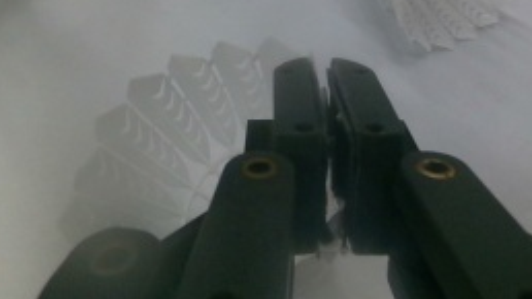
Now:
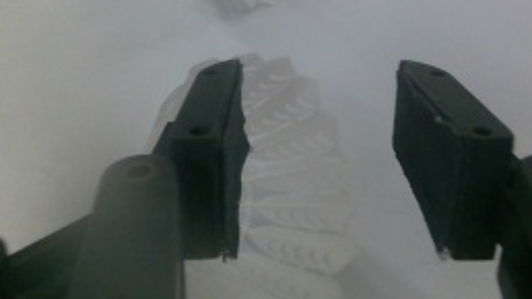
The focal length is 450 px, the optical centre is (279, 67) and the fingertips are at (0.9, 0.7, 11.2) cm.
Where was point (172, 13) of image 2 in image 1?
[338, 51]
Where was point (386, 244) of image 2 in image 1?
out of view
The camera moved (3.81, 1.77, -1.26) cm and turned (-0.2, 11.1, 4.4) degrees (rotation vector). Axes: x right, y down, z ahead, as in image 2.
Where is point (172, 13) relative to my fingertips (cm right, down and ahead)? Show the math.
In image 1: (338, 51)
Lens distortion: small
Without the rotation = (338, 51) rotated by (0.2, -11.1, -4.4) degrees = (249, 48)
Disparity in x = 249 - 172 = 77 px
Pixels from centre = 249 - 279 = -30 px
Depth = (focal length * move right - pixels from centre * move ahead) / disparity = (450 * 3.81 - (-30) * (-1.26)) / 77 = (1714.5 - 37.8) / 77 = 1676.7 / 77 = 21.8 cm
Right of the camera = (x - centre x) * depth / focal length = (172 - 279) * 21.8 / 450 = -5.2 cm
Down from the camera = (y - centre y) * depth / focal length = (13 - 67) * 21.8 / 450 = -2.6 cm
From the fingertips = (right, down, depth) - fingertips = (-5.2, -2.6, 21.8) - (0.9, 0.7, 11.2) = (-6.1, -3.3, 10.6) cm
Between the fingers? no
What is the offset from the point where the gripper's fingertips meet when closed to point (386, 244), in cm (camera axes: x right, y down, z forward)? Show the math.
In image 1: out of view, so can't triangulate
Depth: about 14.8 cm
Right of the camera = (x - centre x) * depth / focal length = (386 - 279) * 14.8 / 450 = 3.5 cm
Down from the camera = (y - centre y) * depth / focal length = (244 - 67) * 14.8 / 450 = 5.8 cm
From the fingertips = (right, down, depth) - fingertips = (3.5, 5.8, 14.8) - (0.9, 0.7, 11.2) = (2.6, 5.1, 3.6) cm
Between the fingers? no
